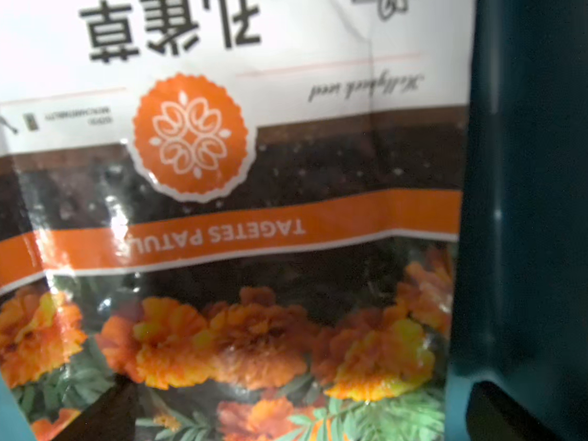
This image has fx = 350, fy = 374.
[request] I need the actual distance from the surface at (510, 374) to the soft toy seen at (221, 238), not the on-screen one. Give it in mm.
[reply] The camera can't see the soft toy from here.
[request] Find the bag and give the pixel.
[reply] (191, 223)
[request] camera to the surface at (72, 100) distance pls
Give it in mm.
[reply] About 67 mm
